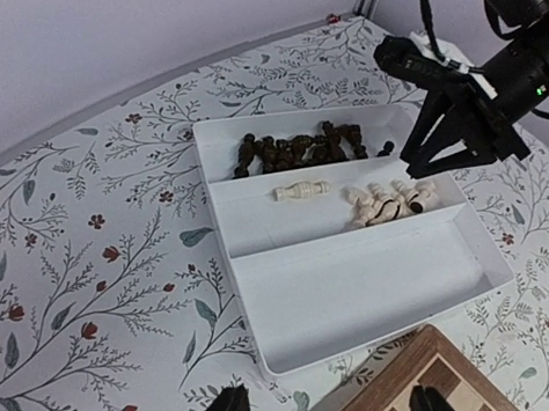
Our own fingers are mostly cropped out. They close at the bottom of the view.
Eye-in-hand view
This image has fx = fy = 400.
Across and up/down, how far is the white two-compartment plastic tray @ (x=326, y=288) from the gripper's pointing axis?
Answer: 0.4 cm to the left; 13.2 cm down
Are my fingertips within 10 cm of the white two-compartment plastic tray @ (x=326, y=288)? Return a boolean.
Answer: false
